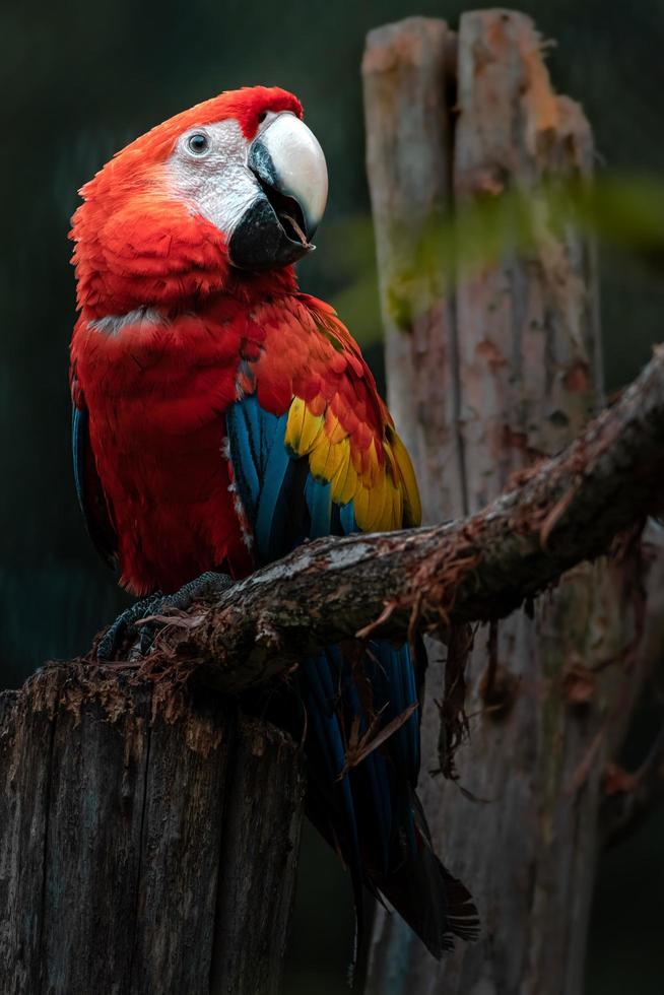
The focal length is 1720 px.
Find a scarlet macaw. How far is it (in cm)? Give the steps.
Position in the image: (248, 440)
Edges: (156, 129), (437, 951)
Size in the image = sqrt((437 - 156)^2 + (951 - 129)^2) = 869 px
True size ≈ 54.0 cm
Depth = focal length * true size / size in the image = 1720 * 54.0 / 869 = 106.9 cm
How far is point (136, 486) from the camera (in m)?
1.096
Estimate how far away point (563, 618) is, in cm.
134.7
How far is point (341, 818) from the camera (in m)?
1.051
